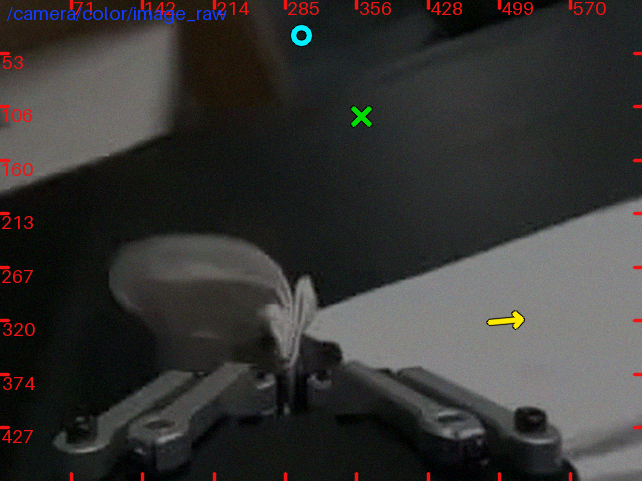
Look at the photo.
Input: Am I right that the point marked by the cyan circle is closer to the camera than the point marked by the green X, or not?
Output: no
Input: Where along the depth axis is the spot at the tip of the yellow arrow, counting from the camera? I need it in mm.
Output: 322 mm
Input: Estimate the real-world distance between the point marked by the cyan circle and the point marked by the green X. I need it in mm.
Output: 2892 mm
